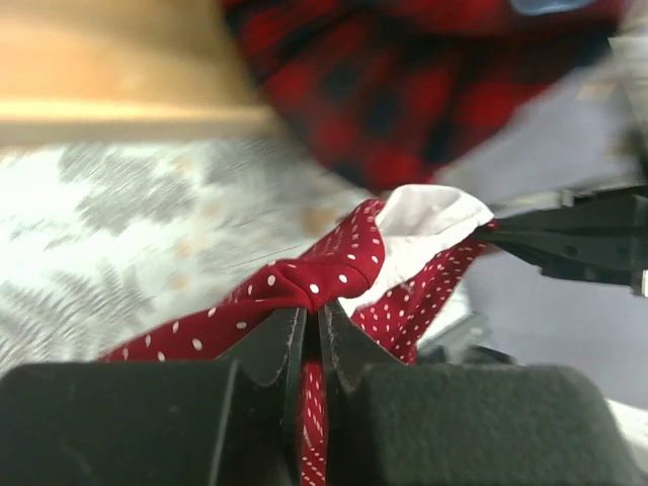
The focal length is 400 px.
what is distance of pixel (287, 344) to the camera
Use cm. Format: JSON Answer: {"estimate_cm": 9.0}
Checking: how far is pixel (642, 212) from my camera right now (cm)? Format: JSON Answer: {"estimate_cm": 26.8}
Of pixel (208, 214) and pixel (551, 291), which one is farther from the camera? Format: JSON Answer: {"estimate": "pixel (551, 291)"}
Please report the distance between the lens and pixel (356, 360). Use cm. Format: JSON Answer: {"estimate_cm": 7.9}
